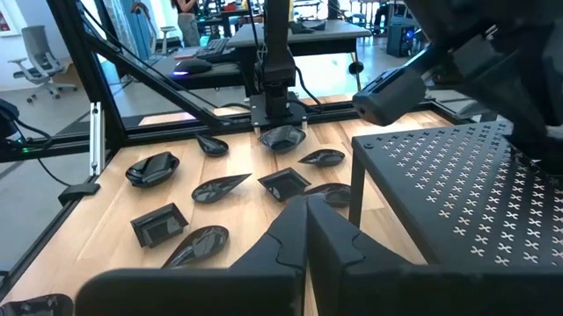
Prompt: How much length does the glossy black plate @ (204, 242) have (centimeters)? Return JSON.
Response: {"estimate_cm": 6.9}

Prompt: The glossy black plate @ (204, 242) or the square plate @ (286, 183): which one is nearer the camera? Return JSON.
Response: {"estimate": "glossy black plate"}

